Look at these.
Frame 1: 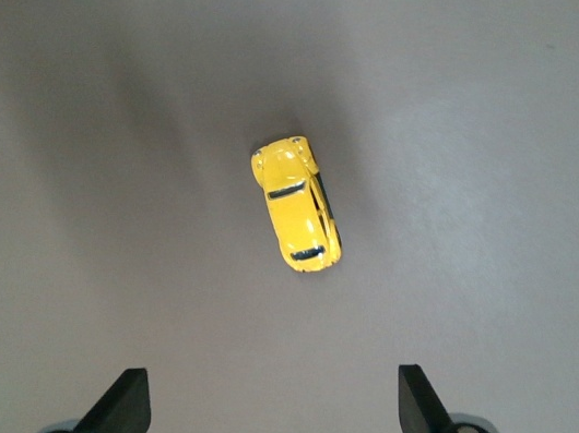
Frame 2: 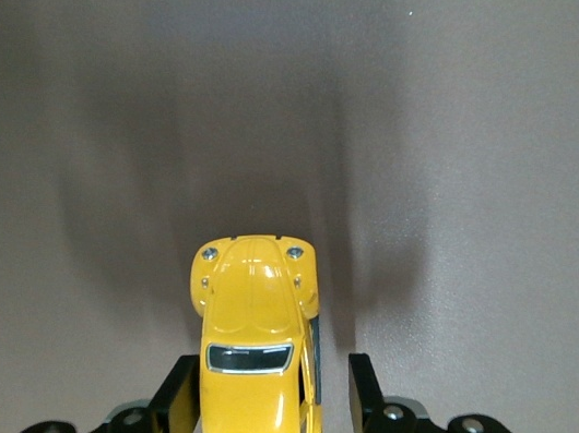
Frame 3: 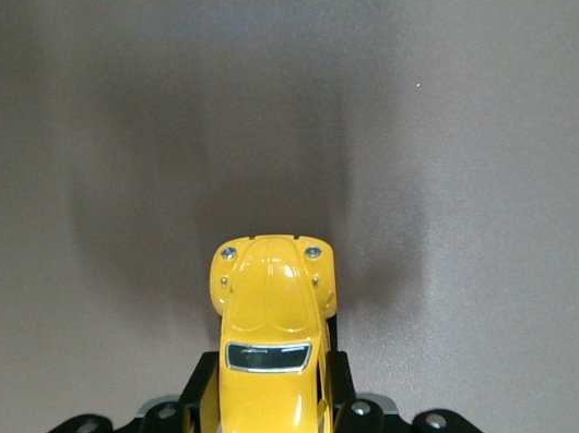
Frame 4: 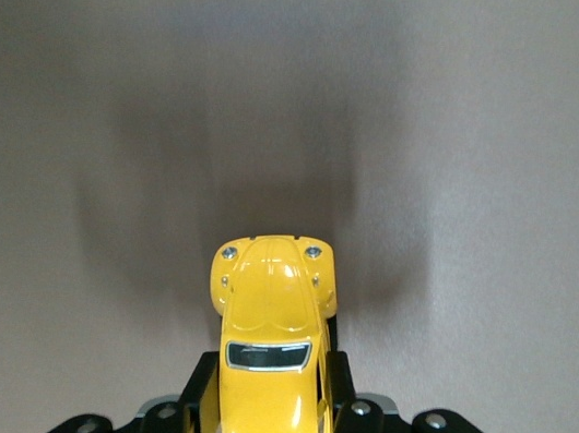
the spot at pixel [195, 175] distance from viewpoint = 6.7 inches
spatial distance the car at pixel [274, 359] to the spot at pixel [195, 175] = 3.1 inches
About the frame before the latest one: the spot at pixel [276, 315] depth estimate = 5.5 inches
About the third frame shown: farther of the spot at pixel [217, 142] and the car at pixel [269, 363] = the spot at pixel [217, 142]
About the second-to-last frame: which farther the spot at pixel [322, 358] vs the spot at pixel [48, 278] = the spot at pixel [48, 278]
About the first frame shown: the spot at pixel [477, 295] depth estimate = 12.7 inches
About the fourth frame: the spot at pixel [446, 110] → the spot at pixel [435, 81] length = 0.5 inches
